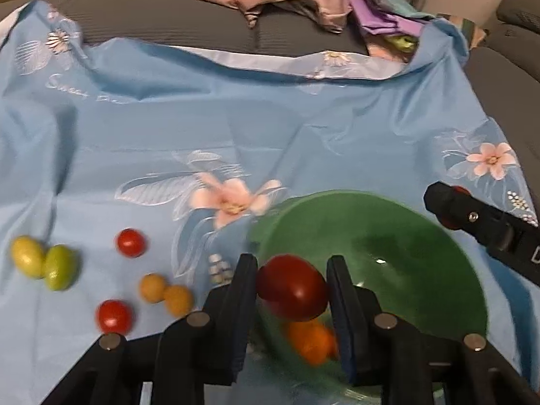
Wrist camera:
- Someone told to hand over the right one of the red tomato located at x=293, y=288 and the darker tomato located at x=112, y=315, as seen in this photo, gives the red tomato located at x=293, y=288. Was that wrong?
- no
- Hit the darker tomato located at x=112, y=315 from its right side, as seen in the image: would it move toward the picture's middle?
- no
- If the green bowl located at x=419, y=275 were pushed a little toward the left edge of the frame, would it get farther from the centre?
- no
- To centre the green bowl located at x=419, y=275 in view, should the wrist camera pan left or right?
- right
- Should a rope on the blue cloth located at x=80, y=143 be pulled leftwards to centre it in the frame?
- no
